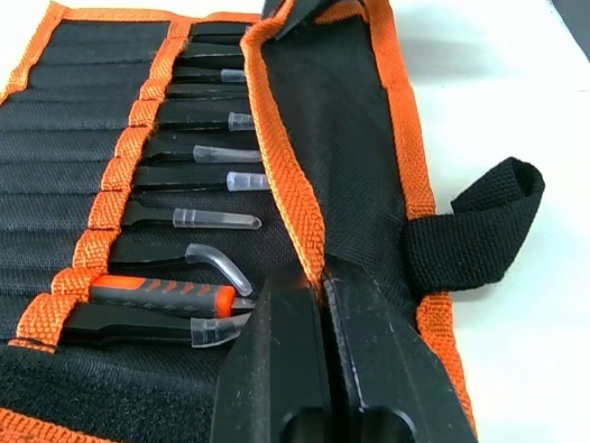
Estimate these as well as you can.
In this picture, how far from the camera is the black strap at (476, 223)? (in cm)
Somewhere near 12.2 centimetres.

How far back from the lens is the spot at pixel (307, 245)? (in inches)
Roughly 3.9 inches.

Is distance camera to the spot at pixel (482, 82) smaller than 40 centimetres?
Yes.

